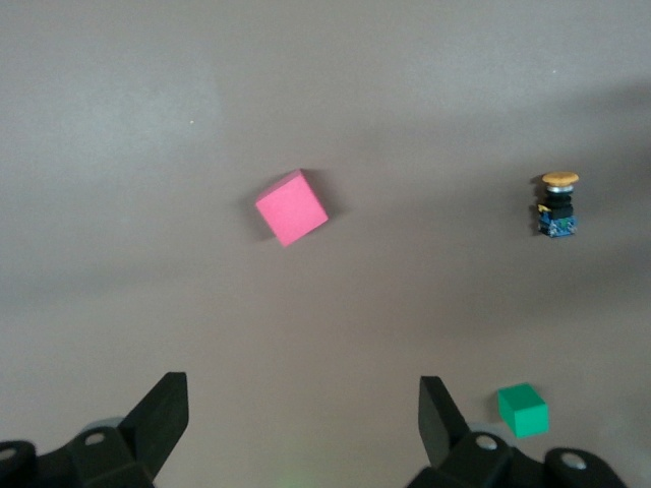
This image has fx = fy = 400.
How wide is the green cube, for grasping purposes? Round it. Just about 7 cm.
How wide is the pink block, for grasping purposes? Round it. Just about 6 cm.
Can you see whether the pink block or the green cube is farther from the camera? It's the green cube.
